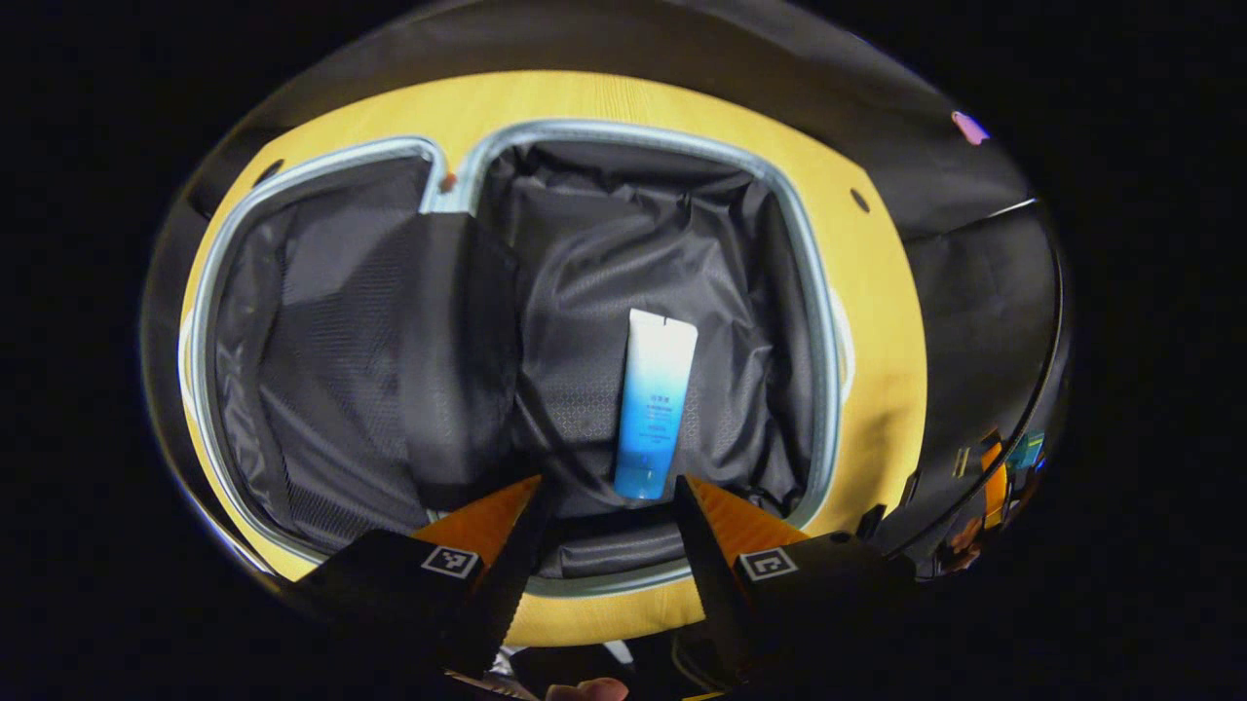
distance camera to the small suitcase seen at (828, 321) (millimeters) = 158
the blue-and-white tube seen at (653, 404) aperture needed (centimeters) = 3.8
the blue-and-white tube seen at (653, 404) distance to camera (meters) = 0.180
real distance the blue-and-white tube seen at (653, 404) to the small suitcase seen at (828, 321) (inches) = 4.9
